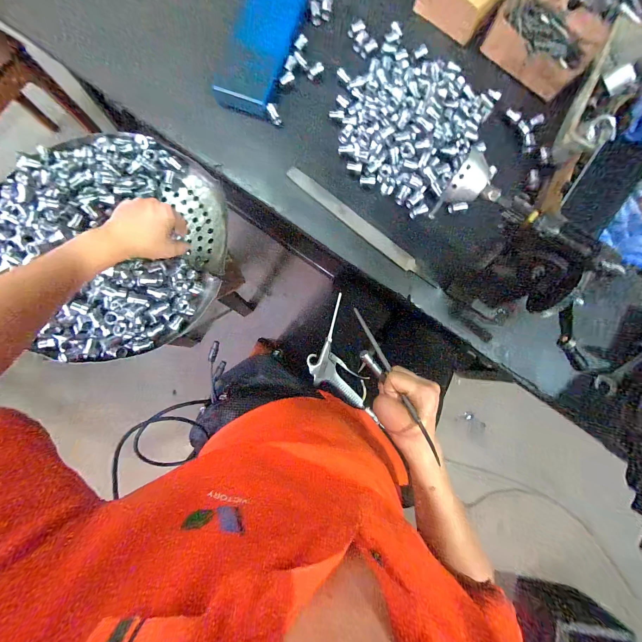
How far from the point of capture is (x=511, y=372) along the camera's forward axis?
1.491 ft

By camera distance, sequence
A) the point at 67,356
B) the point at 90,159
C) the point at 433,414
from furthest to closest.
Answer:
the point at 90,159, the point at 67,356, the point at 433,414

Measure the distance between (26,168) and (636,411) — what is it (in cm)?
98.2

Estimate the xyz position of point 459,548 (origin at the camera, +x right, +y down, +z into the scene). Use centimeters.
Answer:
(16.0, 26.3, 32.6)

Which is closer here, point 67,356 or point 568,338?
point 568,338

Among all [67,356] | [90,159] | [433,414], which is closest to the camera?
[433,414]

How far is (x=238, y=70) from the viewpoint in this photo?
48.4 cm

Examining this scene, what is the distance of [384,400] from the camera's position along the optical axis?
0.32m

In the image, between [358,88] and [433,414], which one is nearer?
[433,414]

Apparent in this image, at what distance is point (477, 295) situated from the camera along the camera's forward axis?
17.44 inches

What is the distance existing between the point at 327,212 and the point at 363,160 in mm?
97

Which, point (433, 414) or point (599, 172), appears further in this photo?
point (599, 172)

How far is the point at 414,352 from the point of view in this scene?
1.537ft

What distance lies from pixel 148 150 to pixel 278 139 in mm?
227

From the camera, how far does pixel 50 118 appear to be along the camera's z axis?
40.35 inches

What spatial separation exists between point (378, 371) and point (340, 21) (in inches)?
24.33

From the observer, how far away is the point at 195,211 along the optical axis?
0.51 metres

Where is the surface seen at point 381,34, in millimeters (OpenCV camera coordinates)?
(106, -503, 496)

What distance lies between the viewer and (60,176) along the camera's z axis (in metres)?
0.43

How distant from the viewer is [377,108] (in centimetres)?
45.2

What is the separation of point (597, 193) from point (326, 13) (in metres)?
0.55

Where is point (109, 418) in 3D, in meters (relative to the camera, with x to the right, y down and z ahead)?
(-0.669, 0.309, 0.891)

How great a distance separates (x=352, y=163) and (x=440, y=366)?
357mm
